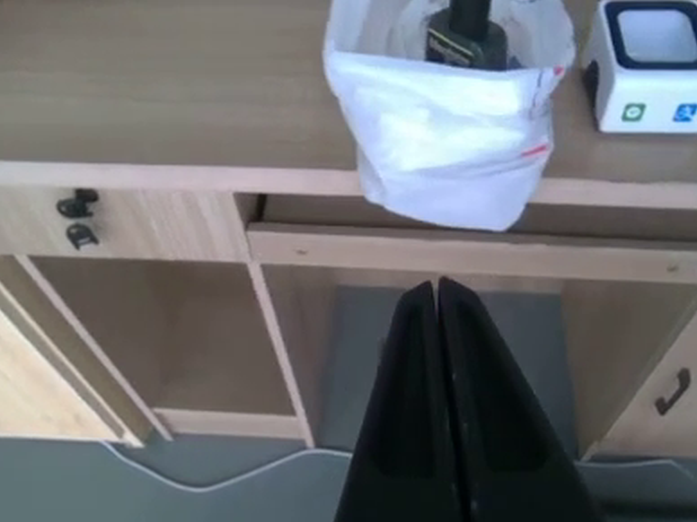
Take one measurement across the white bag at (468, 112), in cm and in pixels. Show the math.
Actual size ~ 16.1 cm
Edge pixels: (344, 112), (550, 112)
Apparent size = 550 - 344 = 206 px
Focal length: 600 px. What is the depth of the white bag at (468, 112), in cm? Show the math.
Depth = focal length * actual size / apparent size = 600 * 16.1 / 206 = 46.9 cm
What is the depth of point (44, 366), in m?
0.86
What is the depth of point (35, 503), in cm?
111.2
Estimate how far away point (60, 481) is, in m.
1.14
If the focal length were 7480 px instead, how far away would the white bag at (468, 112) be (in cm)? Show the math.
Depth = focal length * actual size / apparent size = 7480 * 16.1 / 206 = 584.6 cm
